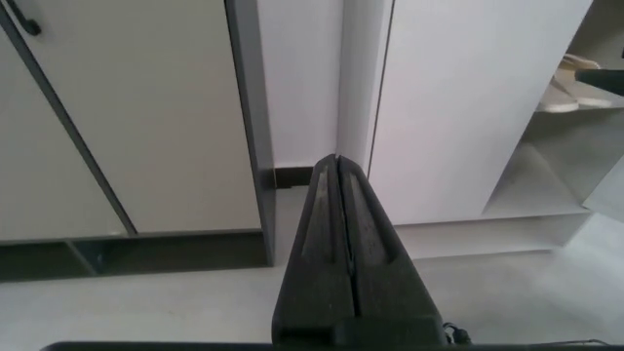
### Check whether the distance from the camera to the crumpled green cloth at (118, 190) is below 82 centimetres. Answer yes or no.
I don't see the crumpled green cloth anywhere in the frame.

### Is it more than 19 centimetres from the camera to the point at (161, 137)? Answer yes or no.
yes

### How far is the point at (480, 147) from me, looking through this camera? Use centimeters. Reply in plain English.
The point at (480, 147) has a depth from the camera of 52.4 centimetres.

### Do you have the floor in sight? Answer yes or no.
yes

